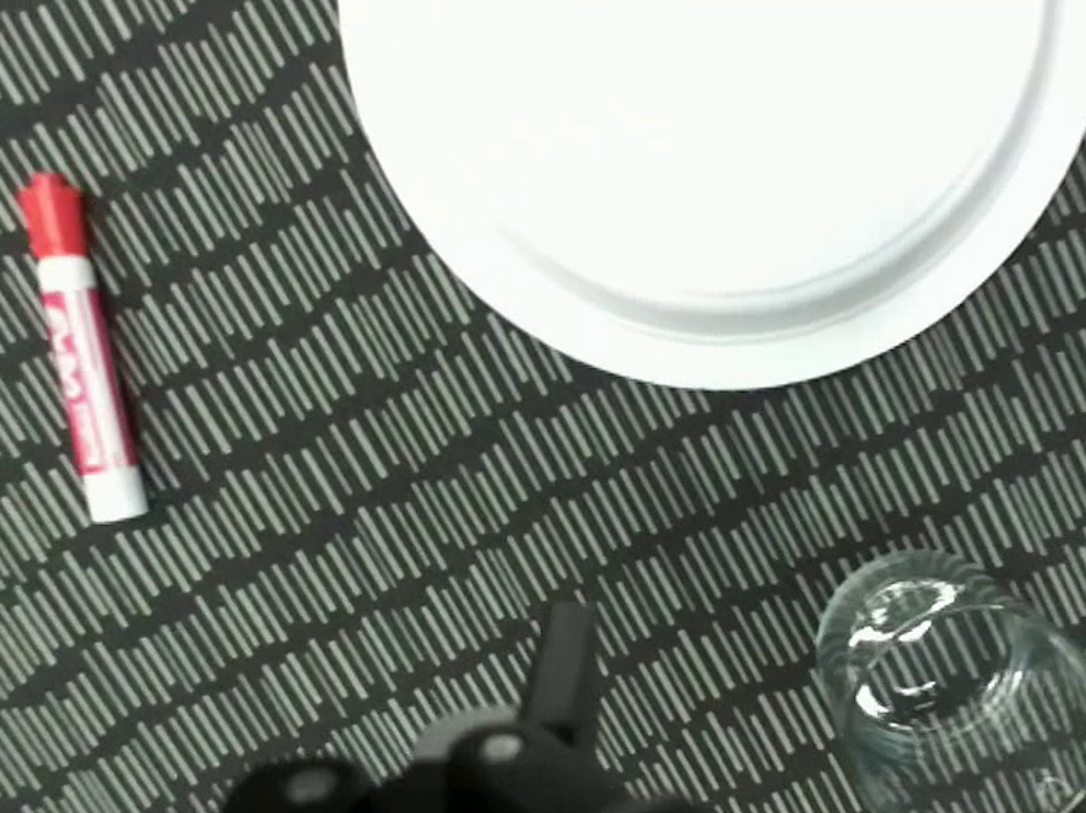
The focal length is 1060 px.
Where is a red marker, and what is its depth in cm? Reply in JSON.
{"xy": [86, 363], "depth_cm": 37.1}
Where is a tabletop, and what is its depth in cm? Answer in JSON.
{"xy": [322, 436], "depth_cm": 39.0}
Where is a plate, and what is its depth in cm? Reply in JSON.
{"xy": [730, 158], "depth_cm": 37.1}
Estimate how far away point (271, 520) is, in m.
0.40
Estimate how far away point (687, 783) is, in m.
0.42
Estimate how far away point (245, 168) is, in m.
0.37
